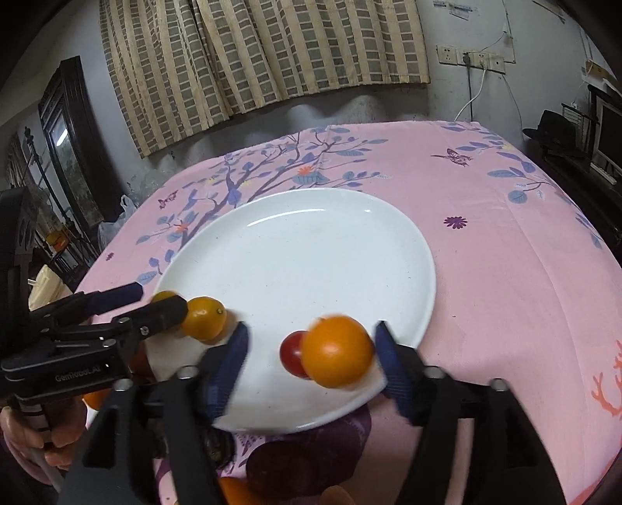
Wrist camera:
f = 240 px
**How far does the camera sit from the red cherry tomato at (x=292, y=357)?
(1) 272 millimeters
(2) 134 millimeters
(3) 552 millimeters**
2

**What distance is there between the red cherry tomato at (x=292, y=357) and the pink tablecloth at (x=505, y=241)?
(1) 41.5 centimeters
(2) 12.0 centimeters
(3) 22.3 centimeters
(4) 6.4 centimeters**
3

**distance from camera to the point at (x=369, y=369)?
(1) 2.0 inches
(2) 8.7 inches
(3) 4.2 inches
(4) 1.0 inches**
3

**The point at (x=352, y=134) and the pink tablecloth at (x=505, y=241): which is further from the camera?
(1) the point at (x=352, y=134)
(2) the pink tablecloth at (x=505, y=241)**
1

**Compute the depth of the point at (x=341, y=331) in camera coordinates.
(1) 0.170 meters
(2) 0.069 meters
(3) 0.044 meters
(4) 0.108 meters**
4

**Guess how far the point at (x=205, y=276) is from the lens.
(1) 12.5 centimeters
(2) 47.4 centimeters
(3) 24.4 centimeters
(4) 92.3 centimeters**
3

